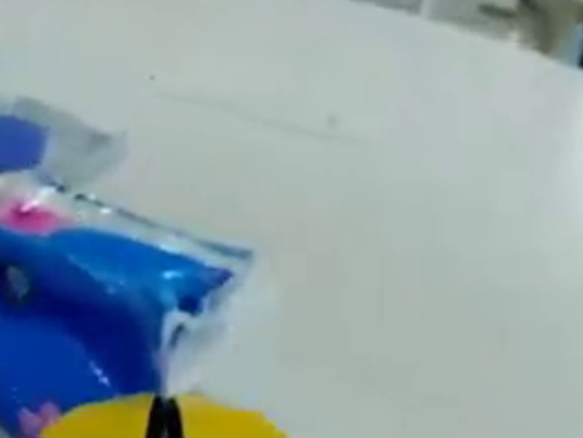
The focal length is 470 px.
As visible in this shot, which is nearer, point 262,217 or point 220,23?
point 262,217

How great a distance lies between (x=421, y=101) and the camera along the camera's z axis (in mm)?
531

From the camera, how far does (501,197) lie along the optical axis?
0.41m

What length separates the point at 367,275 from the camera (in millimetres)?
305

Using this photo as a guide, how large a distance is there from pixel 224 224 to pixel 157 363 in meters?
0.20

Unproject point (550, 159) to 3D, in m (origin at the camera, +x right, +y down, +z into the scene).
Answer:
(0.302, -0.059, 0.481)

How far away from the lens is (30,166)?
0.32 meters

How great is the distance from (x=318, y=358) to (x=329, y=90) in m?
0.34

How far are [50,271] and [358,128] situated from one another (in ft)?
1.18

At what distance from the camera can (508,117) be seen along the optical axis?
0.55 m

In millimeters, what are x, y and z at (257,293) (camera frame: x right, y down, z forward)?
(-19, 44, 279)

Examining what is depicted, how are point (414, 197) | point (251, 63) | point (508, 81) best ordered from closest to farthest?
point (414, 197)
point (251, 63)
point (508, 81)

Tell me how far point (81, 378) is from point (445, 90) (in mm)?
558

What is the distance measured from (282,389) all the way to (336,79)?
0.40 meters

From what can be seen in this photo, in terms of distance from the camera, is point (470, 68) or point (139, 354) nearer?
point (139, 354)

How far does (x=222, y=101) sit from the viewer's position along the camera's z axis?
458 mm

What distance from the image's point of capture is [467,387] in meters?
0.25

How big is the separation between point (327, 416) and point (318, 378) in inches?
0.91

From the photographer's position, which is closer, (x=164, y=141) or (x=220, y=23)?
(x=164, y=141)

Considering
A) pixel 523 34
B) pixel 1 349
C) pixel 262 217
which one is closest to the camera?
pixel 1 349

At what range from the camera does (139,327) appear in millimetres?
134

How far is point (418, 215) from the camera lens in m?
0.36

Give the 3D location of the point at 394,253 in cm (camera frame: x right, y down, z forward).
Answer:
(7.3, 2.4, 32.6)
